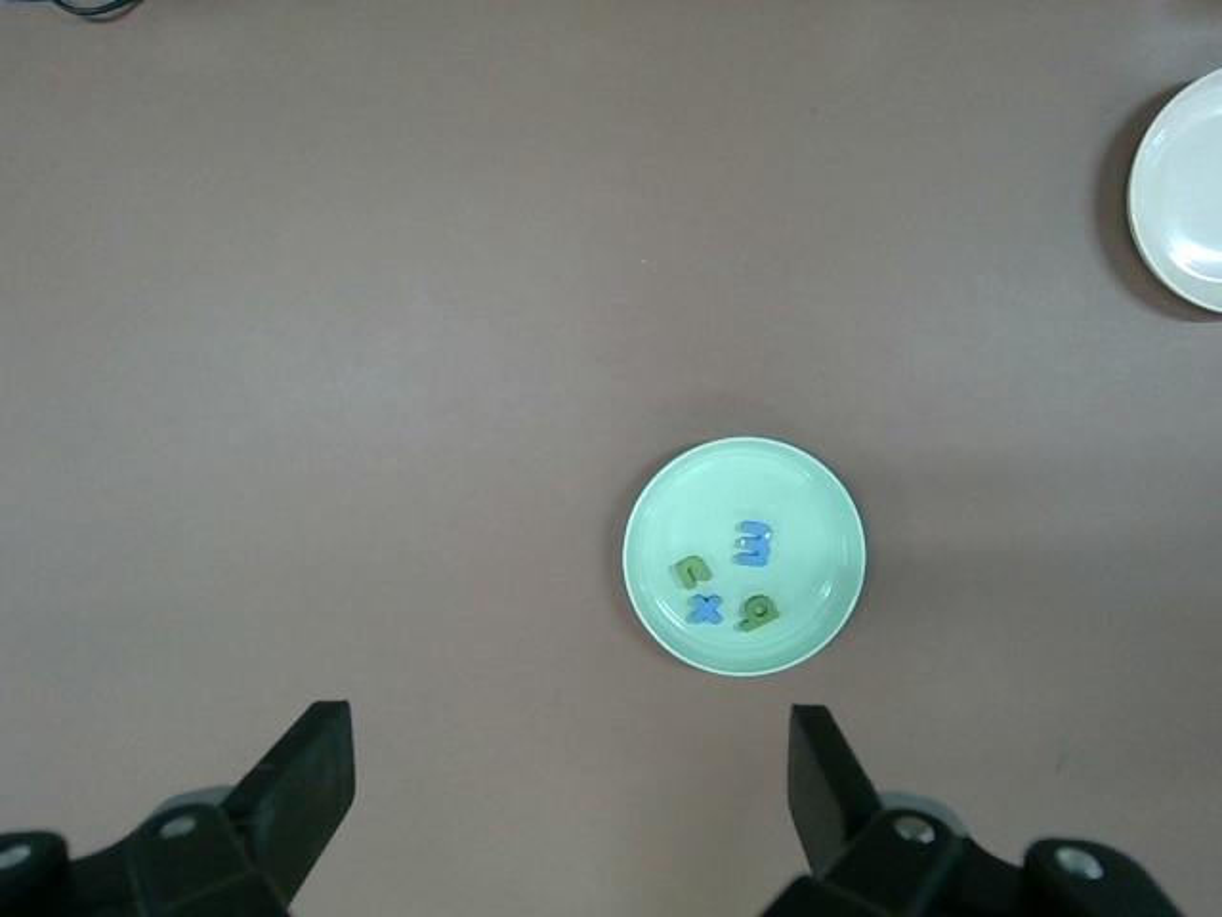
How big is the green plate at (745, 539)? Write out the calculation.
Actual size ≈ 19.9 cm
Opposite edges: (623, 556), (863, 556)
Size in pixels = 863 - 623 = 240 px
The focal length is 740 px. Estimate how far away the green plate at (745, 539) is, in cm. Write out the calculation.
Distance from the camera = focal length · actual size / size in pixels = 740 · 19.9 / 240 = 61.4 cm
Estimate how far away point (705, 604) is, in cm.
63.1
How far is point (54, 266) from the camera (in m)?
0.627
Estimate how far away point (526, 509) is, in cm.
63.8
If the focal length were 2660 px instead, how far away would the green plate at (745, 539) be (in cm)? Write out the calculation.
Distance from the camera = focal length · actual size / size in pixels = 2660 · 19.9 / 240 = 220.6 cm
